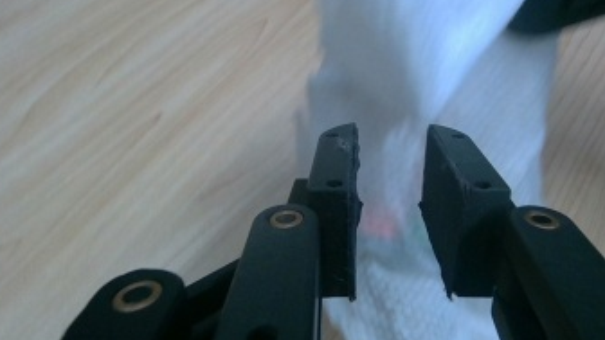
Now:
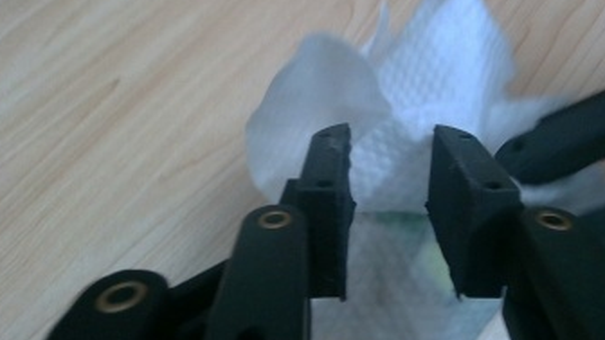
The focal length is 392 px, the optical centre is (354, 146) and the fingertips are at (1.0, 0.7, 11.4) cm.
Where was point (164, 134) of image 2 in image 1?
[202, 159]
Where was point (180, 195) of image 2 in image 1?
[218, 210]
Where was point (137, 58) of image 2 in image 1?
[176, 95]
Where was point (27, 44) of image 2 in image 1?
[81, 83]
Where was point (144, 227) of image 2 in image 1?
[188, 238]
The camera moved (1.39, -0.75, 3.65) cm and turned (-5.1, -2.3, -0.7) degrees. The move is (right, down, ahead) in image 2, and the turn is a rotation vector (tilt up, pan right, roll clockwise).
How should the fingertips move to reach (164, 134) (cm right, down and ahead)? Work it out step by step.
Match in image 1: (202, 159)
Lens distortion: small
Without the rotation = (202, 159) rotated by (5.1, 2.3, 0.7) degrees = (220, 122)
Parallax in x = 220 - 164 = 56 px
Pixels from centre = 220 - 354 = -134 px
Depth = (focal length * move right - pixels from centre * move ahead) / parallax = (392 * 1.39 - (-134) * 3.65) / 56 = (544.88 - (-489.1)) / 56 = 1033.98 / 56 = 18.5 cm
Right of the camera = (x - centre x) * depth / focal length = (164 - 354) * 18.5 / 392 = -9.0 cm
Down from the camera = (y - centre y) * depth / focal length = (134 - 146) * 18.5 / 392 = -0.6 cm
Offset = (right, down, depth) - fingertips = (-9.0, -0.6, 18.5) - (1.0, 0.7, 11.4) = (-10.0, -1.3, 7.1) cm
Between the fingers? no
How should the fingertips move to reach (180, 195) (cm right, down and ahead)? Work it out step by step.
Match in image 1: (218, 210)
Lens distortion: small
Without the rotation = (218, 210) rotated by (5.1, 2.3, 0.7) degrees = (236, 172)
Parallax in x = 236 - 180 = 56 px
Pixels from centre = 236 - 354 = -118 px
Depth = (focal length * move right - pixels from centre * move ahead) / parallax = (392 * 1.39 - (-118) * 3.65) / 56 = (544.88 - (-430.7)) / 56 = 975.58 / 56 = 17.4 cm
Right of the camera = (x - centre x) * depth / focal length = (180 - 354) * 17.4 / 392 = -7.7 cm
Down from the camera = (y - centre y) * depth / focal length = (195 - 146) * 17.4 / 392 = 2.2 cm
Offset = (right, down, depth) - fingertips = (-7.7, 2.2, 17.4) - (1.0, 0.7, 11.4) = (-8.7, 1.5, 6.0) cm
Between the fingers? no
